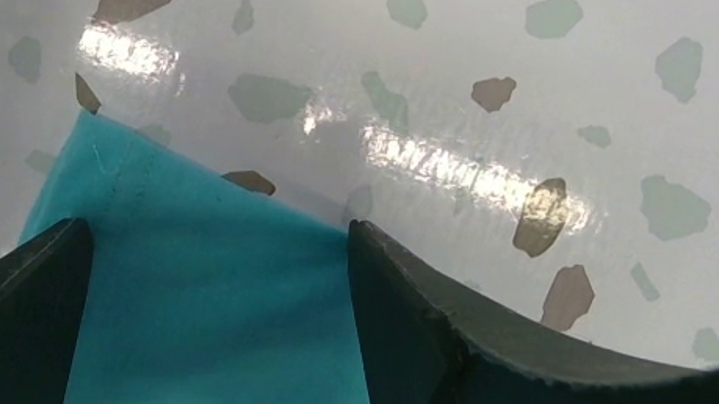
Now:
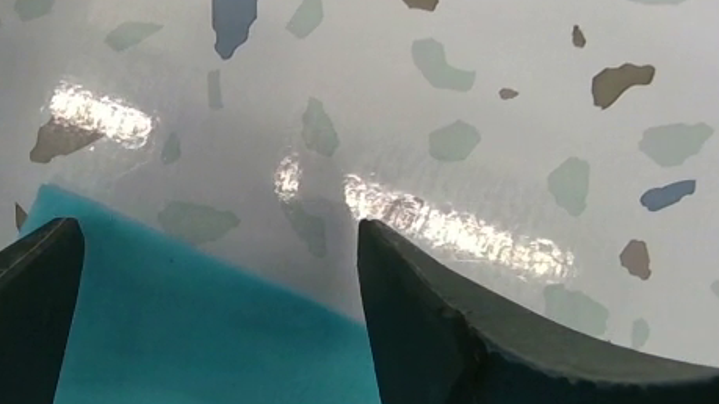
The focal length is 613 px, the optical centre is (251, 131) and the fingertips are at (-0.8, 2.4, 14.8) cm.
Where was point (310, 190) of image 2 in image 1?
[394, 67]
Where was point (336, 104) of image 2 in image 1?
out of view
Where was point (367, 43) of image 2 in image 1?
out of view
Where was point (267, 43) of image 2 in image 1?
out of view
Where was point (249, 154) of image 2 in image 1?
[329, 23]
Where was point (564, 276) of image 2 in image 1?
[666, 167]
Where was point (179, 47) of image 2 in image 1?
out of view
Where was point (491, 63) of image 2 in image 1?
out of view
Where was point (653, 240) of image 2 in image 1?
out of view
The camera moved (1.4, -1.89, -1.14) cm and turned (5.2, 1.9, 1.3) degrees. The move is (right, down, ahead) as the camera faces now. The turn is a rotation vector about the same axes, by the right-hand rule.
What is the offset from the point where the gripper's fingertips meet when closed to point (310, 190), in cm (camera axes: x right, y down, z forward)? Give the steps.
Same point in image 1: (394, 67)
Lens distortion: small
Without the rotation = (394, 67) rotated by (-5.2, -1.9, -1.3) degrees = (371, 120)
Disparity in y = 120 − 190 = -70 px
Pixels from centre = 120 − 131 = -11 px
Depth = (focal length × move down − pixels from centre × move ahead) ÷ disparity = (613 × (-1.89) − (-11) × (-1.14)) ÷ (-70) = (-1158.57 − 12.54) ÷ (-70) = -1171.11 ÷ (-70) = 16.7 cm
Right of the camera = (x − centre x) × depth ÷ focal length = (310 − 251) × 16.7 ÷ 613 = 1.6 cm
Down from the camera = (y − centre y) × depth ÷ focal length = (190 − 131) × 16.7 ÷ 613 = 1.6 cm
From the fingertips = (right, down, depth) − fingertips = (1.6, 1.6, 16.7) − (-0.8, 2.4, 14.8) = (2.4, -0.8, 1.9) cm
Between the fingers? no
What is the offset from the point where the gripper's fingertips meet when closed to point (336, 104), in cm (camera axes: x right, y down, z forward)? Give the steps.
Same point in image 1: out of view, so can't triangulate
Depth ≈ 16.5 cm
Right of the camera = (x − centre x) × depth ÷ focal length = (336 − 251) × 16.5 ÷ 613 = 2.3 cm
Down from the camera = (y − centre y) × depth ÷ focal length = (104 − 131) × 16.5 ÷ 613 = -0.7 cm
From the fingertips = (right, down, depth) − fingertips = (2.3, -0.7, 16.5) − (-0.8, 2.4, 14.8) = (3.1, -3.1, 1.7) cm
Between the fingers? no
